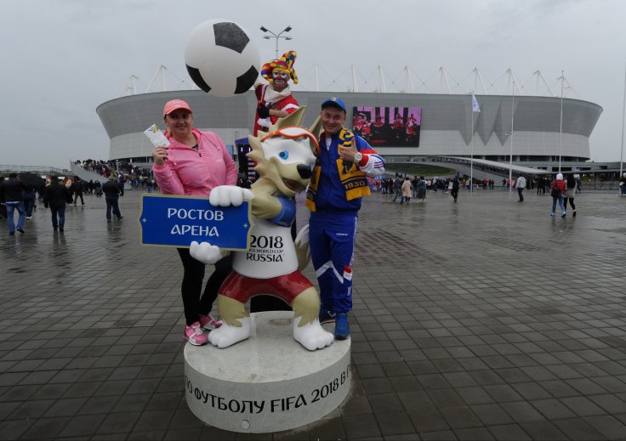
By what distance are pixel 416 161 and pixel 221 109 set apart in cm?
3102

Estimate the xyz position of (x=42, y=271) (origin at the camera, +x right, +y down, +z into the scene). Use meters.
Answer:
(-4.73, 0.89, 6.91)

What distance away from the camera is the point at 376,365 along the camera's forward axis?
3424 millimetres

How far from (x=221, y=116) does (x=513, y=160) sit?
4891cm

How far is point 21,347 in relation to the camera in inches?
152

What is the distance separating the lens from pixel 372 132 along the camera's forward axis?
63.2m

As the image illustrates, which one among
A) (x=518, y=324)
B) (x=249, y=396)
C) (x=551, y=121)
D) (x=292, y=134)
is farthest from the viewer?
(x=551, y=121)

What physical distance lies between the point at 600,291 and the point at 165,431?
5808 millimetres

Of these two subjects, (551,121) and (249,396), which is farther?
(551,121)

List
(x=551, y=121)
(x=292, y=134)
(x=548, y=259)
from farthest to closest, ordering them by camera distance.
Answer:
(x=551, y=121) → (x=548, y=259) → (x=292, y=134)

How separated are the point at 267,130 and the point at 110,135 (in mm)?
76645

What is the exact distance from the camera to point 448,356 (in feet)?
11.8

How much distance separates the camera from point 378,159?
10.7 feet

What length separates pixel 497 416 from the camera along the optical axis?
2691 millimetres

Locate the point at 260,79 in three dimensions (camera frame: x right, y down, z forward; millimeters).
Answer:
(-518, -1399, 3910)

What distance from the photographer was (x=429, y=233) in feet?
36.9

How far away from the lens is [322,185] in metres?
3.35

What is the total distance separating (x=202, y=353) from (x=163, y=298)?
2.70 m

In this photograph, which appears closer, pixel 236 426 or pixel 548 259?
pixel 236 426

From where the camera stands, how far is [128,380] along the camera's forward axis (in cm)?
322

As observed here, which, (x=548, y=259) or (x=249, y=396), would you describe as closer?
(x=249, y=396)

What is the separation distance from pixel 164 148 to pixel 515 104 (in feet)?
233

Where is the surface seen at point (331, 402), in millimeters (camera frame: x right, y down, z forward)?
(128, 1270, 2752)
